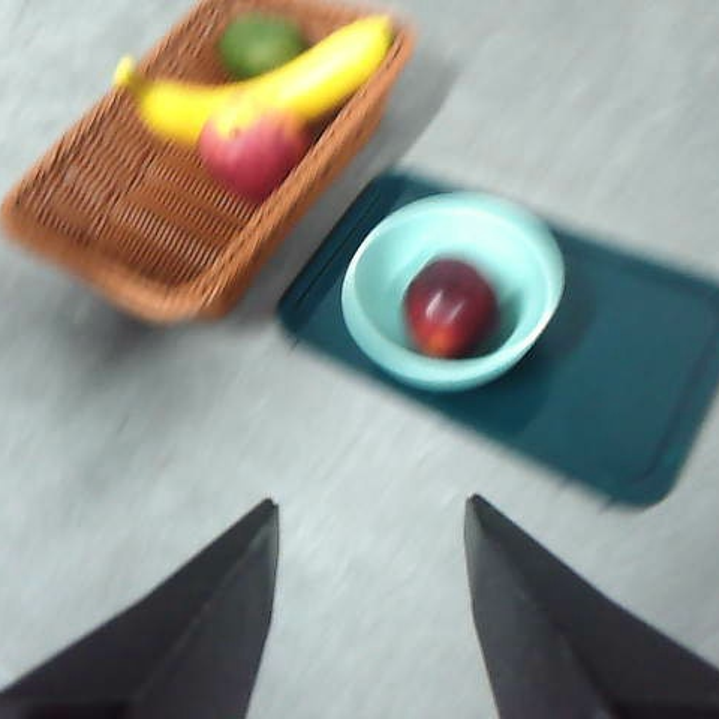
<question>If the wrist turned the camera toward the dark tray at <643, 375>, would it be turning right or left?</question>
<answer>Right</answer>
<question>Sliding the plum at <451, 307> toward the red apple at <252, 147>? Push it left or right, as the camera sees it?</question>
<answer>Left</answer>
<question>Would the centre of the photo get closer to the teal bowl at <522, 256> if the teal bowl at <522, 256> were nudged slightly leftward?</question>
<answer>Yes</answer>
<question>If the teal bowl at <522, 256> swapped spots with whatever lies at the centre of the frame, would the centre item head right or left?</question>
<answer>Right</answer>
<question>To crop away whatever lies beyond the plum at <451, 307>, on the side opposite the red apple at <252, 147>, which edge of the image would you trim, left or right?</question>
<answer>Right</answer>
